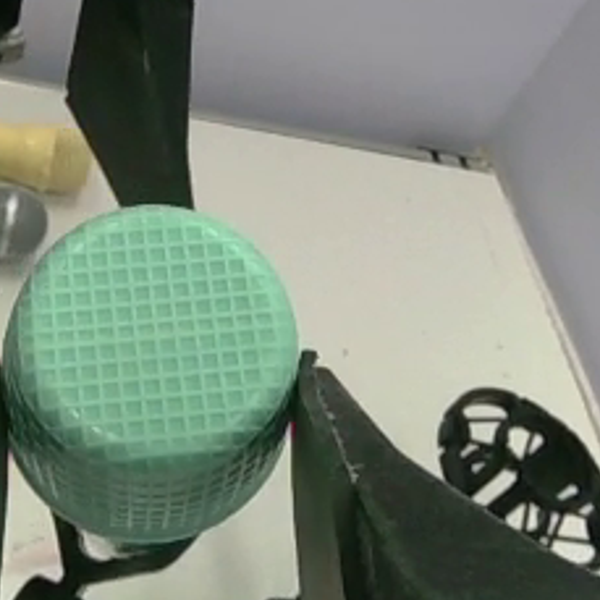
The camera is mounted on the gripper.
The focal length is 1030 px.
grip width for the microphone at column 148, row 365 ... 4 cm
